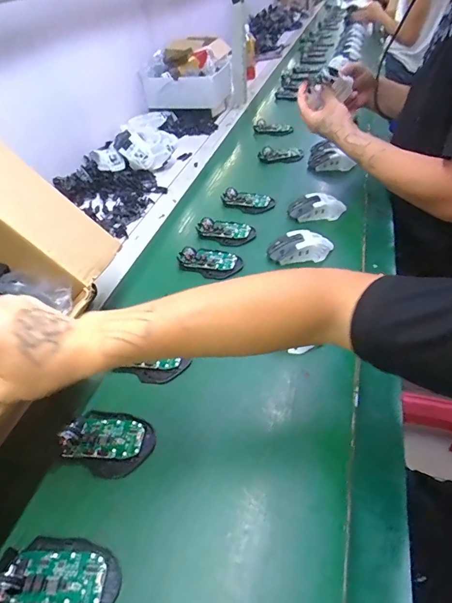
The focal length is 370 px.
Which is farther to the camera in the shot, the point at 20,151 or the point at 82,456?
the point at 20,151

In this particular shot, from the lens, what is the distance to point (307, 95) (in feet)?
2.382

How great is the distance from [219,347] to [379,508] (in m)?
0.229

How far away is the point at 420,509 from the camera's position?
1.723 feet

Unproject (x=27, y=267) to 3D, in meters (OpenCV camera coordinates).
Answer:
(-0.225, -0.039, 0.423)

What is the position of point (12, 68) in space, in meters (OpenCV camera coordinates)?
(-0.532, -0.582, 0.932)

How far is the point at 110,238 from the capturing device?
565 mm

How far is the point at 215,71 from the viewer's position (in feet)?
3.758

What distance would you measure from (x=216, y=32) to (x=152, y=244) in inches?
41.66

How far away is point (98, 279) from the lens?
64.9cm

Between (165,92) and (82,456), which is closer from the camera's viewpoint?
(82,456)

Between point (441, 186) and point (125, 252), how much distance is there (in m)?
0.554

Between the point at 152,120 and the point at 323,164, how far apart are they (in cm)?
56.5

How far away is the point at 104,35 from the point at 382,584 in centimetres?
128.5

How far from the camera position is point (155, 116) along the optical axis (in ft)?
3.753

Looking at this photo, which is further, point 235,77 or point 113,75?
point 235,77

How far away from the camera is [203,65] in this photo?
1.169 metres

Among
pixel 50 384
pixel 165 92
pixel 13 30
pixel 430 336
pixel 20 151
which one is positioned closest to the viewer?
pixel 430 336

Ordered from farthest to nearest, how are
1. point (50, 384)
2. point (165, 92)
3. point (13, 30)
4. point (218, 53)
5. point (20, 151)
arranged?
point (218, 53) > point (165, 92) > point (20, 151) > point (13, 30) > point (50, 384)

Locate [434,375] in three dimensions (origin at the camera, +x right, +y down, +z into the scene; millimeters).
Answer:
(153, 54, 274)

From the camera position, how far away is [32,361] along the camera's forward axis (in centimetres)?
28.6

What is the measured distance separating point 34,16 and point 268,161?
66.0cm

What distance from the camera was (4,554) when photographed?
0.354 m
